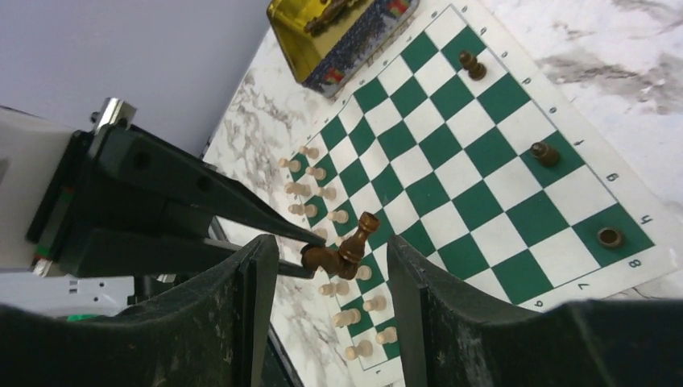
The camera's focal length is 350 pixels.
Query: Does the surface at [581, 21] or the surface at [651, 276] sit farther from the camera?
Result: The surface at [581, 21]
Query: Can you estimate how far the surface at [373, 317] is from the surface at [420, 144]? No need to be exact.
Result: 20 cm
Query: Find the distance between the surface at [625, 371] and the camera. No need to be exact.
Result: 3 cm
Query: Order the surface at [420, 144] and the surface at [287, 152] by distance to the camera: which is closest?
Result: The surface at [420, 144]
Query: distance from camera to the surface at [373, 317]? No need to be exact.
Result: 39 cm
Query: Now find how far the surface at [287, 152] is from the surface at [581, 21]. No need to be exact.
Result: 38 cm
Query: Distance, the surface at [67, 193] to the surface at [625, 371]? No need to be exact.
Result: 18 cm
